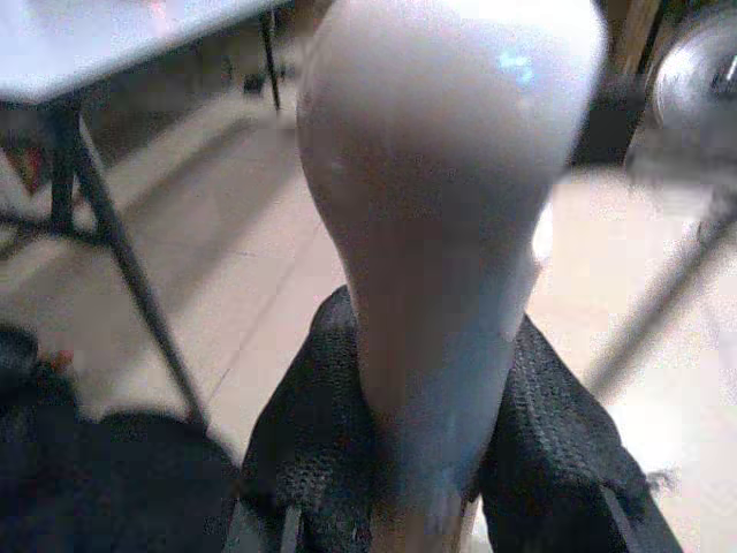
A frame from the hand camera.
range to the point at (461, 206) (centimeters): 5.9
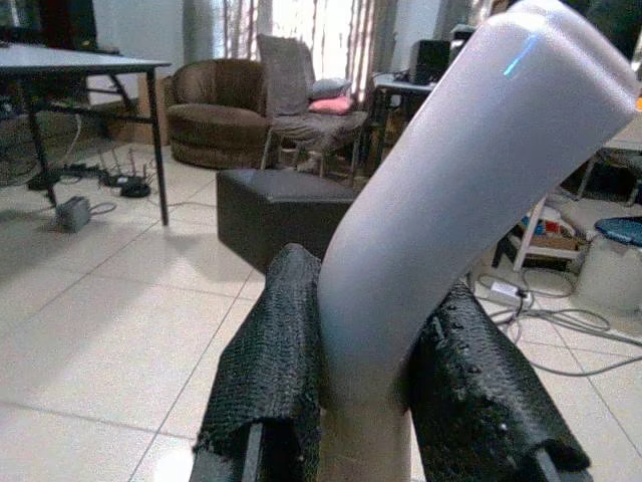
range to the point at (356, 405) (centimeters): 7.6
